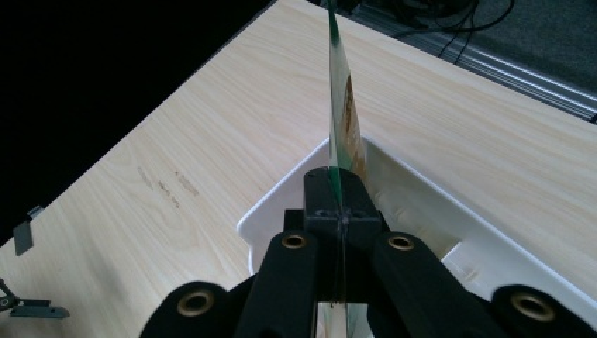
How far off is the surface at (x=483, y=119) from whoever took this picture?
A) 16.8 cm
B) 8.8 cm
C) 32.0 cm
C)

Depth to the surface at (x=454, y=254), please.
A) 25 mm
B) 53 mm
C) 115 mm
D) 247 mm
D)

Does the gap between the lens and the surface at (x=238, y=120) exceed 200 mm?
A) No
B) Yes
B)

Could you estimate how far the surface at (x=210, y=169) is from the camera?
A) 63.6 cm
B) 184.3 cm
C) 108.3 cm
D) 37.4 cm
D)

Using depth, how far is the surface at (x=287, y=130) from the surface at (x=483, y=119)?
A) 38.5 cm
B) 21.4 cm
B)

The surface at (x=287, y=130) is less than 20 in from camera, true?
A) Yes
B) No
A)

